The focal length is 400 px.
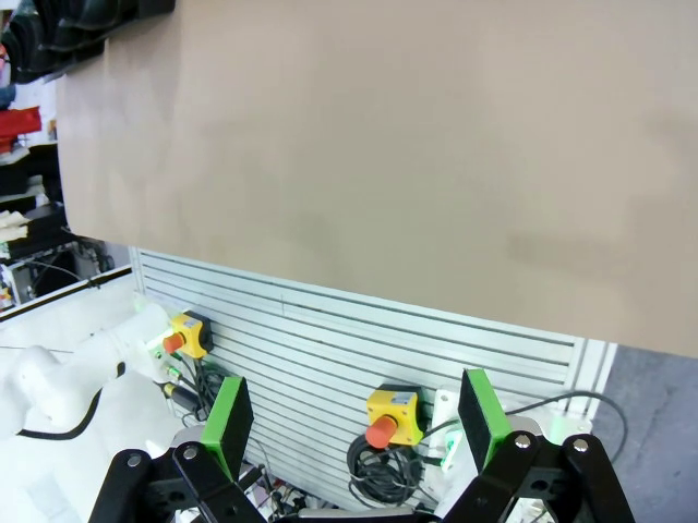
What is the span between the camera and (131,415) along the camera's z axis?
103.0 centimetres

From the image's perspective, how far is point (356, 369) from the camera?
651mm

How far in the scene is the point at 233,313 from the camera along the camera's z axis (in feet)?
2.536

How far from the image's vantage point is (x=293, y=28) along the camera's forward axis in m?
0.367

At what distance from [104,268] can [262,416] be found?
260.7cm

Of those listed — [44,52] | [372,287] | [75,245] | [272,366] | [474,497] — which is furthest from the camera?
[75,245]

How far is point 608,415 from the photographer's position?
1140 millimetres

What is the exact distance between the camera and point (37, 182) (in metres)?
1.477

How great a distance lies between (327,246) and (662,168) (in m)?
0.341

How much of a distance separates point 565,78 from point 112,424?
1297mm

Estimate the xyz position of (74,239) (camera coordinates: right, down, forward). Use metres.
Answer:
(-2.302, -0.262, 2.776)

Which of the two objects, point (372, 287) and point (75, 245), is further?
point (75, 245)

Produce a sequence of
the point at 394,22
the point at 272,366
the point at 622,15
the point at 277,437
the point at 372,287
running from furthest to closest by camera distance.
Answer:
1. the point at 277,437
2. the point at 272,366
3. the point at 372,287
4. the point at 394,22
5. the point at 622,15

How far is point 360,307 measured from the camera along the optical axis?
60.6 centimetres

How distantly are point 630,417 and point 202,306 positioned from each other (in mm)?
1452

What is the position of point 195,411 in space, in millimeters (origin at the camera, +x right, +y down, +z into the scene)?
(-396, 367, 934)

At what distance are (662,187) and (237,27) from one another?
47.6 cm

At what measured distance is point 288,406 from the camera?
0.782 m

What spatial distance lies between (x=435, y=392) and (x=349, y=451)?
0.226 metres

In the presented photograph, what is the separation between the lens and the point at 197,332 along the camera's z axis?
802 millimetres

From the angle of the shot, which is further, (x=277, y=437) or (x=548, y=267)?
(x=277, y=437)

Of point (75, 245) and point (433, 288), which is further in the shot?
point (75, 245)

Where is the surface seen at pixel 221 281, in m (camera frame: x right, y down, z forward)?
(-0.252, 0.023, 0.765)
